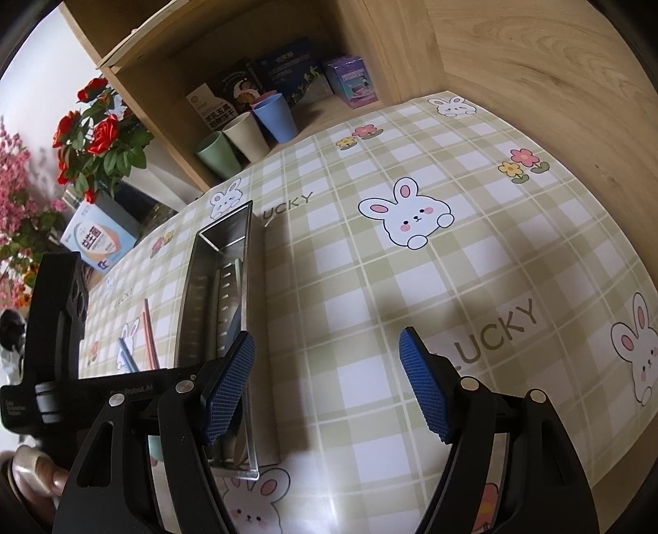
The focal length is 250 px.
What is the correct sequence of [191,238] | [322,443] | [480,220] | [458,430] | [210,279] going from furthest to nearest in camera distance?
[191,238], [210,279], [480,220], [322,443], [458,430]

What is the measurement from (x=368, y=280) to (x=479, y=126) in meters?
0.29

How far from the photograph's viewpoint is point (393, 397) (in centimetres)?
16.0

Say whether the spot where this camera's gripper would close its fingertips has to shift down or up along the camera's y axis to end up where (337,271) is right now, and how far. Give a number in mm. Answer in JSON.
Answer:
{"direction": "up", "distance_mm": 38}

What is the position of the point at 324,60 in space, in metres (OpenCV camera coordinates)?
(-0.001, -0.552, 0.490)

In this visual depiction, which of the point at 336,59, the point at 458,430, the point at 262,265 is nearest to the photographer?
the point at 458,430

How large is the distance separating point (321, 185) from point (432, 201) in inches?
5.87

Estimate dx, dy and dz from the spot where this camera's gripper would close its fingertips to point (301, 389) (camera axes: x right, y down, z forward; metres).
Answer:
(-0.019, 0.057, 0.059)

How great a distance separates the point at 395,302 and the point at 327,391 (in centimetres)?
8.9

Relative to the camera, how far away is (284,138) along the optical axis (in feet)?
1.64

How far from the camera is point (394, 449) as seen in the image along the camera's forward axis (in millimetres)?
138

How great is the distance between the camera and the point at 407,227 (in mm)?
233

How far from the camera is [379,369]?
175 millimetres

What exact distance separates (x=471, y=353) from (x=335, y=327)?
0.11 metres

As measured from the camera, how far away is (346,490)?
0.431ft

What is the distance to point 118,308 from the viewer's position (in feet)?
1.36

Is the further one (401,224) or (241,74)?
(241,74)

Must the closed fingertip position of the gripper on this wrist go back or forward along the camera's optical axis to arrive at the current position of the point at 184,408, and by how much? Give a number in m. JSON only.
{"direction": "back", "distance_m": 0.068}

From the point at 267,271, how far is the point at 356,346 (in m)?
0.13

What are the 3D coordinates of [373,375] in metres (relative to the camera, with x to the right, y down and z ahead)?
(0.036, 0.075, 0.174)

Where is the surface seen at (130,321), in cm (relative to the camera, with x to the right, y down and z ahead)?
(-35.6, 8.8, 36.1)

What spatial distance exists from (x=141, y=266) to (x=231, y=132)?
34.4 cm

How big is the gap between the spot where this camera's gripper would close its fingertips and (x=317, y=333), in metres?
0.08

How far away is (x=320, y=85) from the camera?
0.57 m

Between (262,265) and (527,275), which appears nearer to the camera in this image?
(527,275)

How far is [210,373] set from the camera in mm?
82
